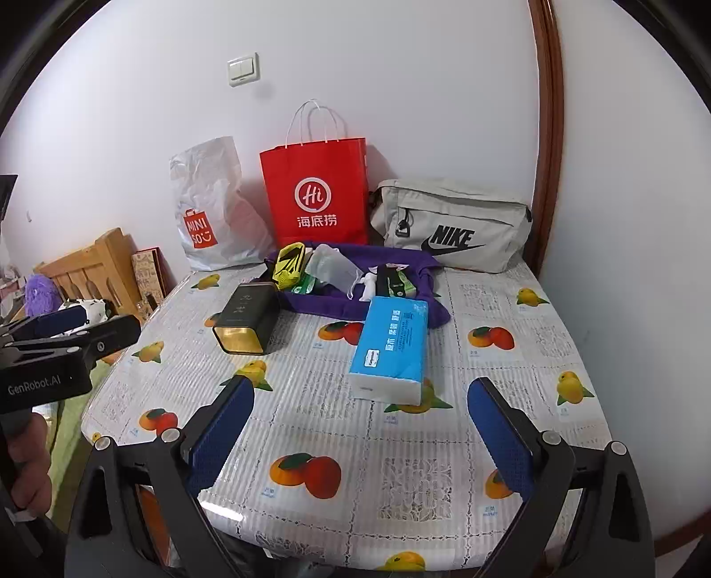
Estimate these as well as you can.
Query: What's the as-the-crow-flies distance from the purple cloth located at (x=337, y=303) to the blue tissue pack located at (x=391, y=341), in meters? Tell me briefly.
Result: 0.149 metres or so.
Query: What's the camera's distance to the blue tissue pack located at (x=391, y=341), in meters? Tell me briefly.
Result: Close to 0.349 metres.
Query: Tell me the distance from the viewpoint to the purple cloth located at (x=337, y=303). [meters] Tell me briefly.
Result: Around 0.466 metres.
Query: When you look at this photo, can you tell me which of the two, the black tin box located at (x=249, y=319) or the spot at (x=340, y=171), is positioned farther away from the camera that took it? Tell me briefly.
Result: That would be the spot at (x=340, y=171).
